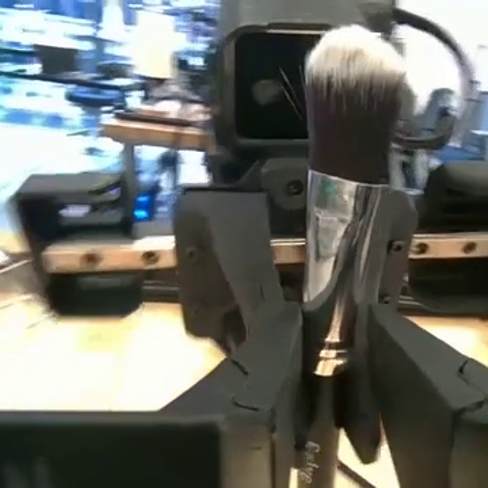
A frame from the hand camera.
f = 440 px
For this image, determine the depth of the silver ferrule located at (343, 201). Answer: 9.5 cm
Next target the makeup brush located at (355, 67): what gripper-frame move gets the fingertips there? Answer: 0.1 cm right, 5.9 cm up, 0.5 cm back
